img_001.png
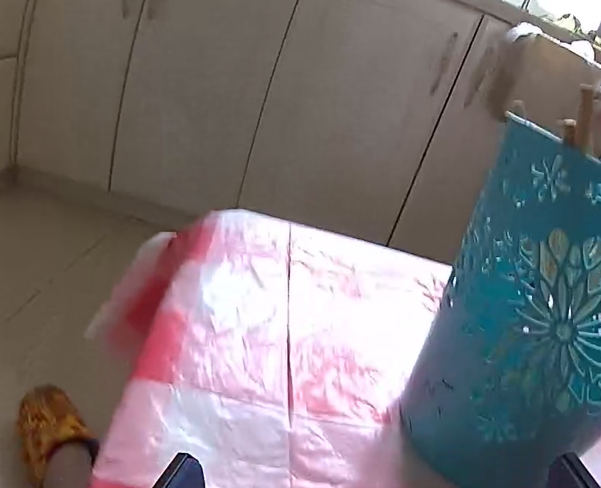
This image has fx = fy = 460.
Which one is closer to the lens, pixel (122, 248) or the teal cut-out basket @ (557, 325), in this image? teal cut-out basket @ (557, 325)
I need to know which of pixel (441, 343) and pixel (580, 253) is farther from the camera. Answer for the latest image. pixel (441, 343)
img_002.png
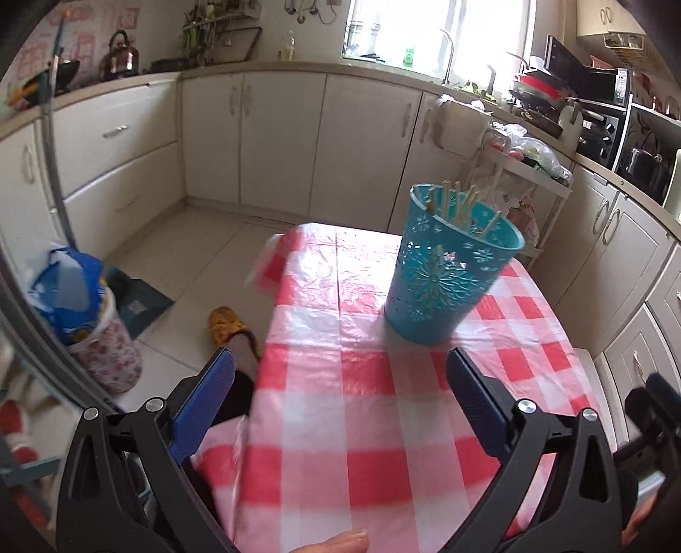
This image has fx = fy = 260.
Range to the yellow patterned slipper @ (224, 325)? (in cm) 68.0
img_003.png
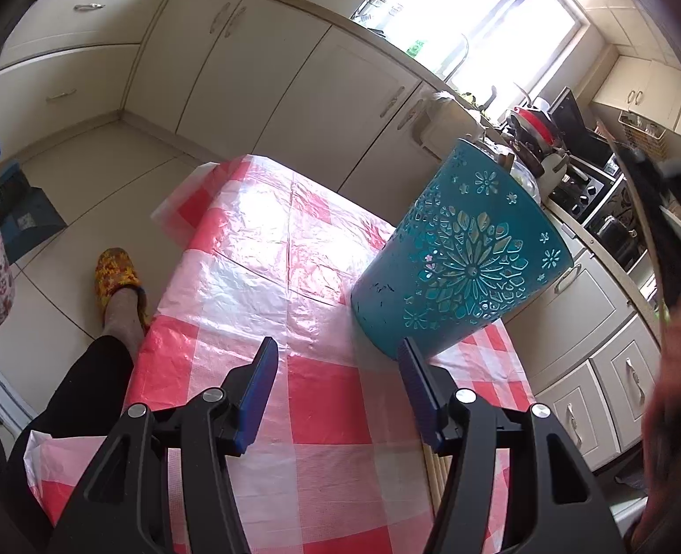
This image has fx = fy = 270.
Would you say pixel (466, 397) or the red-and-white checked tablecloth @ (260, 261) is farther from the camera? red-and-white checked tablecloth @ (260, 261)
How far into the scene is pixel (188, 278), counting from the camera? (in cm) 14.8
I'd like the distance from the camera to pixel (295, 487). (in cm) 10.3
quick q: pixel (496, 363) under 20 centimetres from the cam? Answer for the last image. No.
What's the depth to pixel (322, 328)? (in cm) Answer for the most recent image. 19.2
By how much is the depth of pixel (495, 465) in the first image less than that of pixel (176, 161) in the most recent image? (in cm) 70.8
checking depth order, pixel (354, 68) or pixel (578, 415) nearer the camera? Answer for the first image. pixel (578, 415)
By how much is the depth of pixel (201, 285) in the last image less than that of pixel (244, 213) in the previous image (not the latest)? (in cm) 112.5
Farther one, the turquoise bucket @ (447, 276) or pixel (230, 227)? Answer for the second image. pixel (230, 227)
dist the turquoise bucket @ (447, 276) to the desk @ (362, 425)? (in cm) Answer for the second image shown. 16.2
